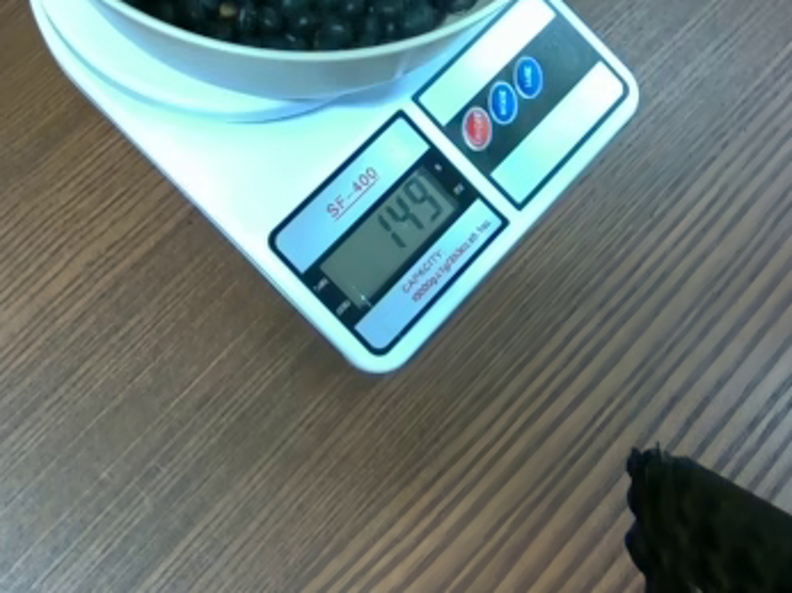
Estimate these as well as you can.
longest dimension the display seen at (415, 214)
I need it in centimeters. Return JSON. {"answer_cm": 4.9}
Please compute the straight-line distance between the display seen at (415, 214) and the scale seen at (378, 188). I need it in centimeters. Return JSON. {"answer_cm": 1.5}
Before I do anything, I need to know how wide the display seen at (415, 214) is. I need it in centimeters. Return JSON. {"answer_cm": 2.2}
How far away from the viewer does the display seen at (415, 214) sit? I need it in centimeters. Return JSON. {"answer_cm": 25.7}
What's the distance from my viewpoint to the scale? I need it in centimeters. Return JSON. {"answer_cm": 25.6}
